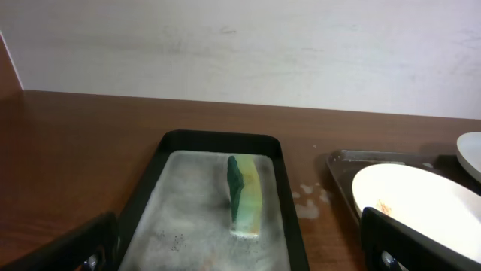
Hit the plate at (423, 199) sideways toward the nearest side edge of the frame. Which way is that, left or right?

Right.

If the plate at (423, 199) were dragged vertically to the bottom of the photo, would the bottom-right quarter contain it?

Yes.

